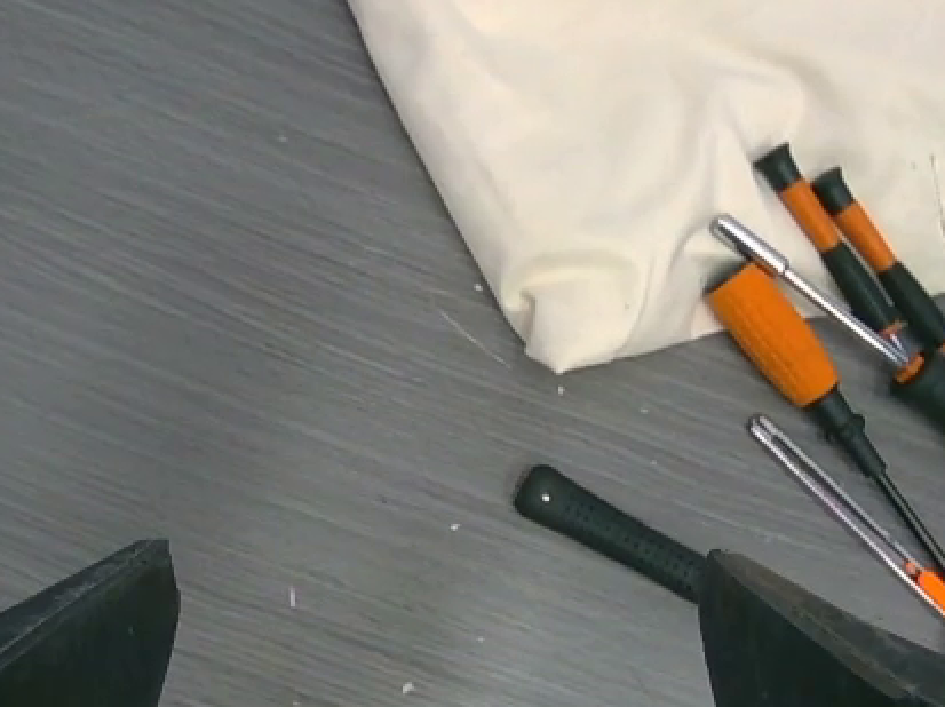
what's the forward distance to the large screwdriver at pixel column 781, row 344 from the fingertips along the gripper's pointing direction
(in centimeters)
18.9
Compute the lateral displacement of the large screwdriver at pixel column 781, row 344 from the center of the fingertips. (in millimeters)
right by 138
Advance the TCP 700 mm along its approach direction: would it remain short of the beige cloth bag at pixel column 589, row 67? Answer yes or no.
no
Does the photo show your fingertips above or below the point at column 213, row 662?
above
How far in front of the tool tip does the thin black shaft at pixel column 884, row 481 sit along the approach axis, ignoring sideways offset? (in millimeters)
151
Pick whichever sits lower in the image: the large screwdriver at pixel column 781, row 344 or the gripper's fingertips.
the gripper's fingertips
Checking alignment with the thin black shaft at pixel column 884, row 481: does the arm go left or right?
right
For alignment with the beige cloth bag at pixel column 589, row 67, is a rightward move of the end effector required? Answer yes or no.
yes
